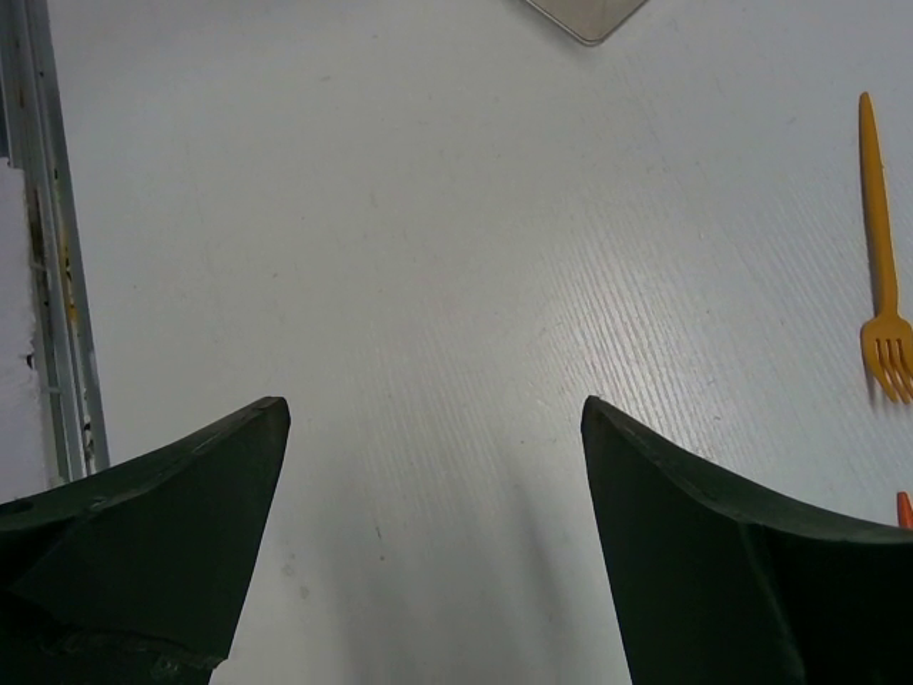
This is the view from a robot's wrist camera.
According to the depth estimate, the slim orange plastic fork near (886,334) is 280 millimetres from the camera.
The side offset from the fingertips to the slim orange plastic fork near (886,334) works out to 223 millimetres right.
